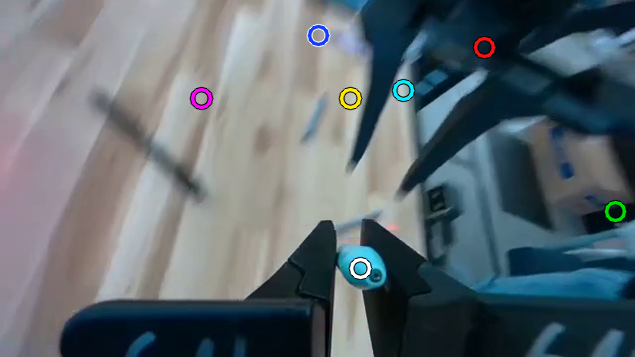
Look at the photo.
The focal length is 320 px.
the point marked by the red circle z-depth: 15.4 centimeters
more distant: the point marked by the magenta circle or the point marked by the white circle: the point marked by the magenta circle
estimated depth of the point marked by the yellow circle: 49.3 centimeters
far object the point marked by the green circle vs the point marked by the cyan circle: the point marked by the green circle
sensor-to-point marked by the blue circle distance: 51.4 centimeters
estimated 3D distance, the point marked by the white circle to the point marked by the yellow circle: 44.3 centimeters
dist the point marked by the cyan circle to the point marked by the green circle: 295.8 centimeters
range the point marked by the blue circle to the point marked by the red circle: 40.7 centimeters
